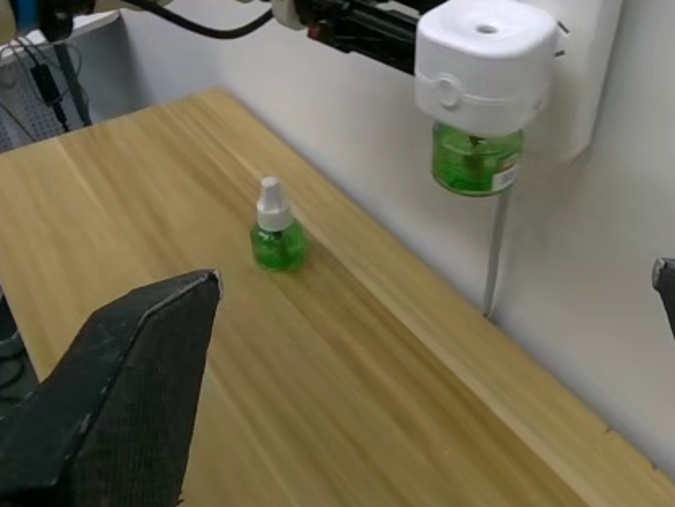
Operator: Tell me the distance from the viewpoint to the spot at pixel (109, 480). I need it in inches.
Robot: 2.6 inches
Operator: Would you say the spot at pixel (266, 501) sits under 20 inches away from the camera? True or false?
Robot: True
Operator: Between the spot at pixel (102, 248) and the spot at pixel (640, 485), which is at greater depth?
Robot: The spot at pixel (102, 248)
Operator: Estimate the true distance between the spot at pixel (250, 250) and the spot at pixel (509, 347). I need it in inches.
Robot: 9.5 inches
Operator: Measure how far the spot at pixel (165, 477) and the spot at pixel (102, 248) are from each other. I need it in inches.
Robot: 21.2 inches
